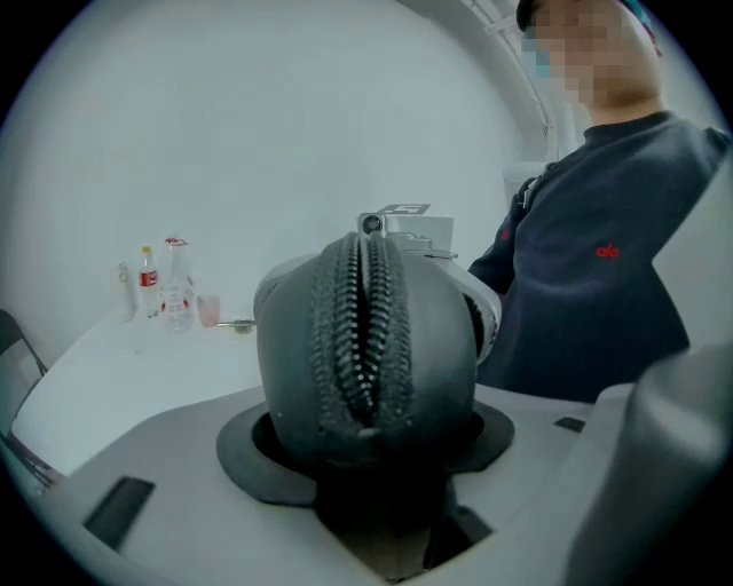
In this image, the depth of pixel column 375, row 166 is roughly 59.3 cm.
Ranking pixel column 249, row 309 and pixel column 396, row 367 by depth, the farther comes out as pixel column 249, row 309.
Pixel column 285, row 147 sits 43.7 cm from the camera.
Comparing pixel column 474, row 157 and pixel column 251, row 223, the smaller distance from the camera belongs to pixel column 251, row 223.
The camera sees pixel column 446, row 208 at a depth of 83.1 cm.
The actual distance between pixel column 251, row 223 and pixel column 474, row 157 is close to 124.2 cm.
The actual distance between pixel column 375, row 166 and pixel column 446, row 208 is close to 46.0 cm.
